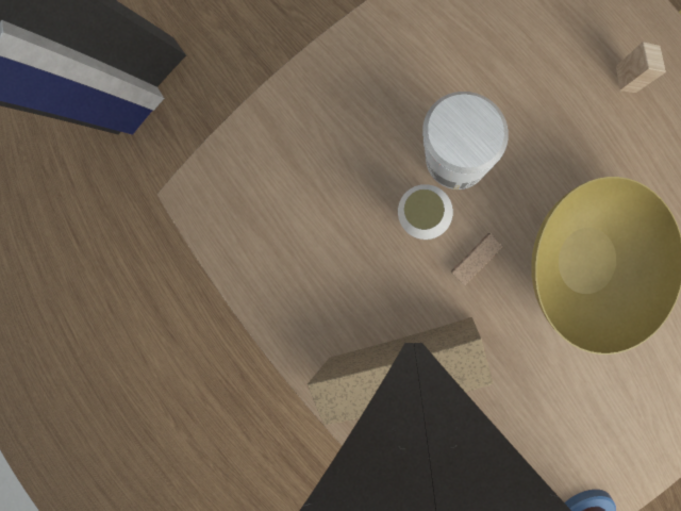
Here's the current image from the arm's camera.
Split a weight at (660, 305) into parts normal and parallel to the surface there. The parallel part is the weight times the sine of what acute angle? 79 deg
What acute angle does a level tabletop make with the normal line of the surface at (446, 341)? 0 deg
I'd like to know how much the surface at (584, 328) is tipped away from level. 54 deg
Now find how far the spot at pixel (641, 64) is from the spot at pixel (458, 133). 243 mm
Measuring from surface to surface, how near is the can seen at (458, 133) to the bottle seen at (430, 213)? 12 mm
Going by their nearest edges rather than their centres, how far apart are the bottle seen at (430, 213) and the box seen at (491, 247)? 36 mm
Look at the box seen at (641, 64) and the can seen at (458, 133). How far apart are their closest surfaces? 190 mm
